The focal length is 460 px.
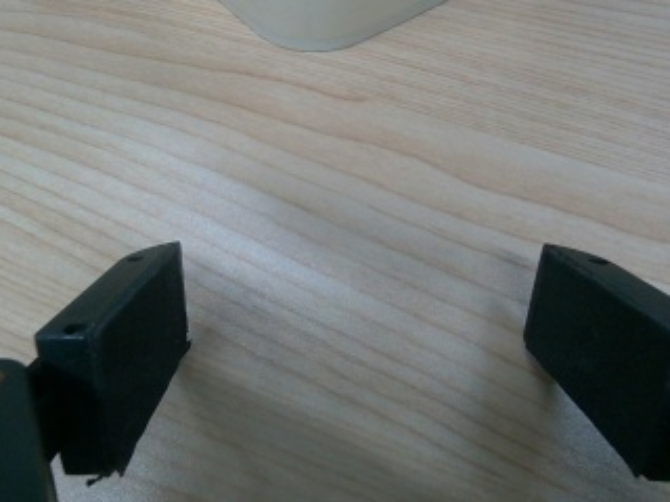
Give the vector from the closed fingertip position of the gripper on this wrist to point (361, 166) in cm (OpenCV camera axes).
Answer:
(0.4, -3.0, 1.5)

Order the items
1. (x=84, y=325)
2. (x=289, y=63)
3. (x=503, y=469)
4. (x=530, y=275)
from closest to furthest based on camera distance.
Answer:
(x=84, y=325)
(x=503, y=469)
(x=530, y=275)
(x=289, y=63)

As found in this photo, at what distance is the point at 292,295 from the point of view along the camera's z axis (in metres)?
0.11

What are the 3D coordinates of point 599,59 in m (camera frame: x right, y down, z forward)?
(0.084, -0.061, 0.149)

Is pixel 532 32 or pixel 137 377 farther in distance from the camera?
pixel 532 32

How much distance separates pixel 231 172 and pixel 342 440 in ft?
0.25

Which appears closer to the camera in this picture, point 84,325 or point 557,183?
point 84,325

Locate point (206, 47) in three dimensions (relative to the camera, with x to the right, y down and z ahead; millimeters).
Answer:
(-44, -70, 153)

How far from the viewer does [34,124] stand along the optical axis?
0.446 feet

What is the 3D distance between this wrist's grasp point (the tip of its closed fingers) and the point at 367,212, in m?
0.02

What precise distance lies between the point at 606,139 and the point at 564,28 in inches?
1.92

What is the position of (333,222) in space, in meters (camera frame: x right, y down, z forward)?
(0.000, -0.007, 0.119)

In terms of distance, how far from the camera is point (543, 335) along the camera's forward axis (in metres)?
0.09

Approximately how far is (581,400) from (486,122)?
0.09 meters

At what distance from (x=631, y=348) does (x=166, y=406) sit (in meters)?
0.09

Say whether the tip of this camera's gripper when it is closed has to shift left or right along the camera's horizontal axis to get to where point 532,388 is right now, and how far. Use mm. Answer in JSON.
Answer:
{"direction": "right", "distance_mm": 39}

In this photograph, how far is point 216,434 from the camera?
9.4cm

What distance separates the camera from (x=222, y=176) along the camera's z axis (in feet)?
0.41

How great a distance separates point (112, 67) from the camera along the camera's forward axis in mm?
148

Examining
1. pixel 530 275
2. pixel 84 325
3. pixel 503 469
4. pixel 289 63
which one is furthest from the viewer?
pixel 289 63

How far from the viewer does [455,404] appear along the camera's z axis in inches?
3.84

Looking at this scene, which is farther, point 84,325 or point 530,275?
point 530,275

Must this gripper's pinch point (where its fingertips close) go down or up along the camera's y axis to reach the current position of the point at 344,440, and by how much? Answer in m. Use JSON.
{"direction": "down", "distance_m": 0.033}

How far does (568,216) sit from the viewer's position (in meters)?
0.12

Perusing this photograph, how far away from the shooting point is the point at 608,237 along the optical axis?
117 millimetres

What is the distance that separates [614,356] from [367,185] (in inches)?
2.84

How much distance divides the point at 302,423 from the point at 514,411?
4.4cm
